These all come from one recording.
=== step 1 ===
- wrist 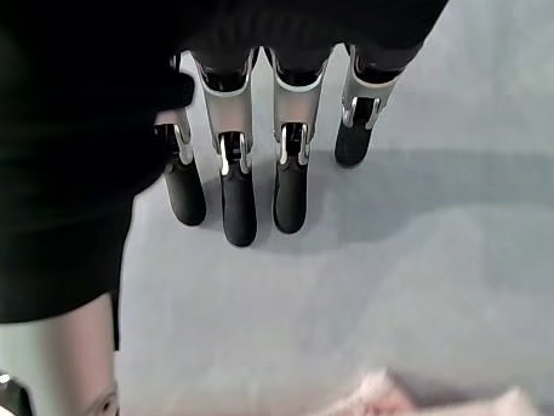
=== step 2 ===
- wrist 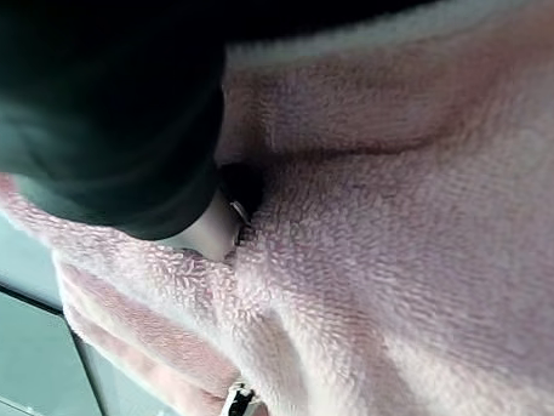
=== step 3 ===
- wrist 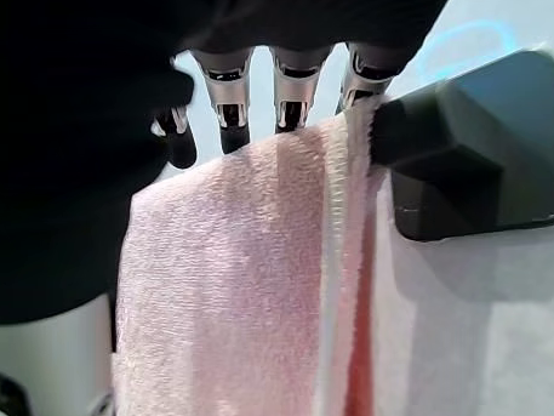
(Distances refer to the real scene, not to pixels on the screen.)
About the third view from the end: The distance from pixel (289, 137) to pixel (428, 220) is 88 millimeters.
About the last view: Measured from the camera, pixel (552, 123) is 193 millimeters away.
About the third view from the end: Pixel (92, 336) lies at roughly 65 millimeters from the camera.
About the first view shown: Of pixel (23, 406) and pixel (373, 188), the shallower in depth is pixel (23, 406).
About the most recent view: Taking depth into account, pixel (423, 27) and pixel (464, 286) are 154 millimeters apart.
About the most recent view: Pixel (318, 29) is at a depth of 93 millimeters.
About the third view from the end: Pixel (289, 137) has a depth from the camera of 164 millimeters.
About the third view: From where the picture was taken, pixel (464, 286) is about 210 millimeters away.
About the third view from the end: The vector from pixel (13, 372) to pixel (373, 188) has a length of 170 millimeters.
